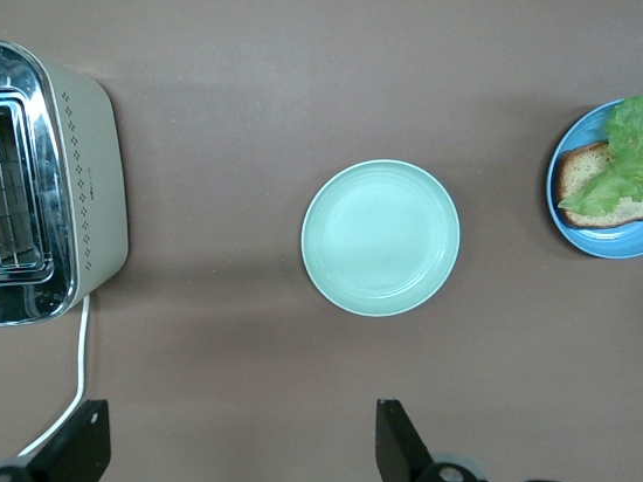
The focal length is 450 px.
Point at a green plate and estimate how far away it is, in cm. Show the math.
Position in the image: (379, 241)
Endpoints: (302, 238), (458, 238)
Apparent span = 458 - 302 = 156 px
Physical span ≈ 19.8 cm
Distance = focal length * physical span / apparent span = 450 * 19.8 / 156 = 57.1 cm
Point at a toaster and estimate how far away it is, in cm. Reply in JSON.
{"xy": [28, 122], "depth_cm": 38.0}
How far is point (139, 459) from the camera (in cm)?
63.4
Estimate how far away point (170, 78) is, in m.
0.551
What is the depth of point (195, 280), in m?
0.593
